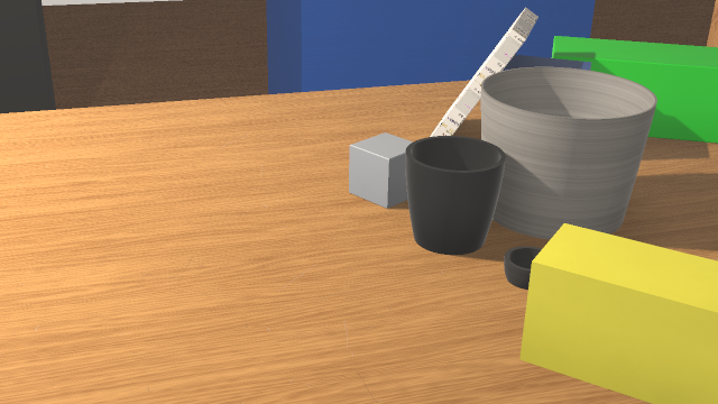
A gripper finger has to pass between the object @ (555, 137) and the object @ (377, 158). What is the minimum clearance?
4.4 centimetres
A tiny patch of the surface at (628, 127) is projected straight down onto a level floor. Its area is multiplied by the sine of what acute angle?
4 deg
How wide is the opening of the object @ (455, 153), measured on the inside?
6.0 centimetres
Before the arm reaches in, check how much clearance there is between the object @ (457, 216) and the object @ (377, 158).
3.0 centimetres
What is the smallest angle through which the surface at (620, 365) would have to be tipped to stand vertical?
0 deg
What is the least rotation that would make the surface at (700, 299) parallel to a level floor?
0 deg
